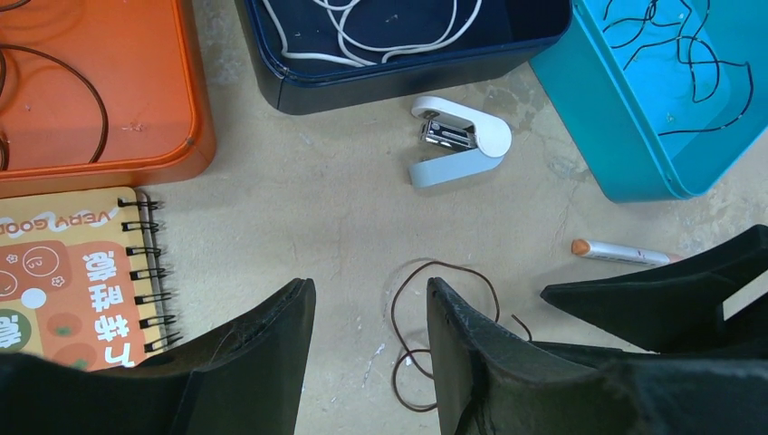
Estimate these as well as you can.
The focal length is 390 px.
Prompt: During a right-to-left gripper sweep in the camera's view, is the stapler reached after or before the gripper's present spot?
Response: Before

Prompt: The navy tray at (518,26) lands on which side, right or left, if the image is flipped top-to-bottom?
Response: Right

